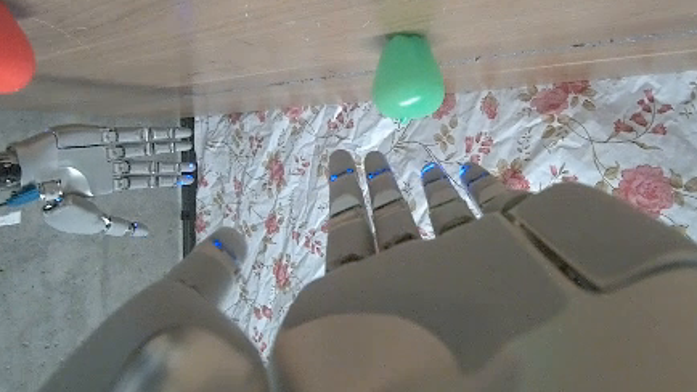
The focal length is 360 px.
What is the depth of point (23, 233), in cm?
78.3
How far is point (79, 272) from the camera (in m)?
0.871
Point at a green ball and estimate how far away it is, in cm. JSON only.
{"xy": [407, 79], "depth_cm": 32.9}
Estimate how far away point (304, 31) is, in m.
0.324
